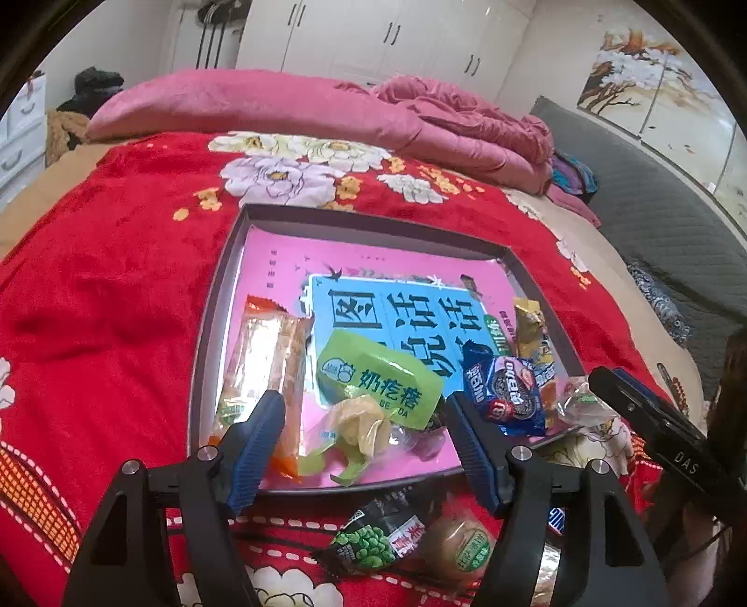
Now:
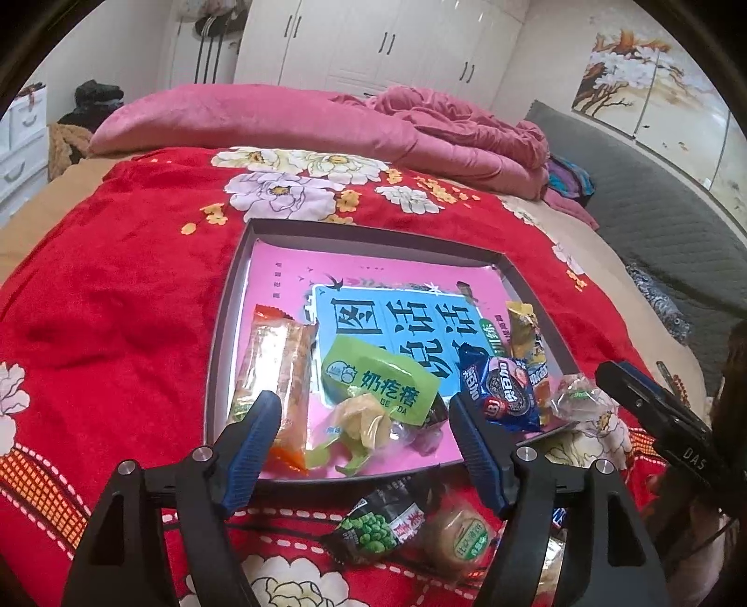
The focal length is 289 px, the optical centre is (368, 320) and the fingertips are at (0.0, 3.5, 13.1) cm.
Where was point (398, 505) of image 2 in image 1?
[397, 516]
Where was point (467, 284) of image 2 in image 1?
[471, 278]
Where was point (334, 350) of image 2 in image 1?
[331, 346]
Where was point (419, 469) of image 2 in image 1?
[420, 476]
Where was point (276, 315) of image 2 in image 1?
[268, 307]
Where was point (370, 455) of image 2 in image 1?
[369, 462]
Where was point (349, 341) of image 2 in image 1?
[347, 335]
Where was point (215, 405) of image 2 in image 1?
[202, 406]
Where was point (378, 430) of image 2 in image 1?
[377, 435]
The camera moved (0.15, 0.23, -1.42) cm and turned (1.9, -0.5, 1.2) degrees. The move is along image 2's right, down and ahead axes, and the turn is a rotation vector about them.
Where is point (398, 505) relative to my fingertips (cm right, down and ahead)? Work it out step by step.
Same point in image 1: (397, 516)
Lens distortion: too large to triangulate
Depth ≈ 12.3 cm
Right of the camera ≈ 1.5 cm
Down from the camera ≈ 9.3 cm
From the fingertips = (right, down, depth) − fingertips = (1.5, 9.3, 12.3) − (0.0, 3.5, 13.1) = (1.5, 5.8, -0.8) cm
Would closing now pinch that exact spot? no
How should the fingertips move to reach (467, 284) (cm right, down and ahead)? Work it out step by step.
Same point in image 1: (471, 278)
Lens distortion: small
Without the rotation = (471, 278) rotated by (-1.9, 0.5, -1.2) degrees = (473, 285)
Parallax in x = 473 − 467 = 6 px, too small to triangulate
Depth ≈ 31.1 cm
Right of the camera ≈ 11.2 cm
Down from the camera ≈ -4.0 cm
From the fingertips = (right, down, depth) − fingertips = (11.2, -4.0, 31.1) − (0.0, 3.5, 13.1) = (11.2, -7.5, 18.0) cm
Would closing now pinch that exact spot? no
